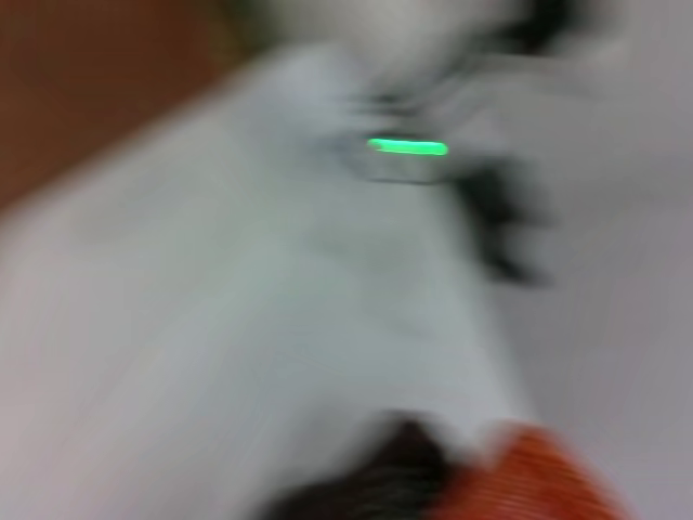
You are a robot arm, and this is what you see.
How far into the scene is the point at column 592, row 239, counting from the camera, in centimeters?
83.1 centimeters
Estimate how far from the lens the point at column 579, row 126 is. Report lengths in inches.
33.6 inches
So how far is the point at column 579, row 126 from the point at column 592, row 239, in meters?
0.149 meters
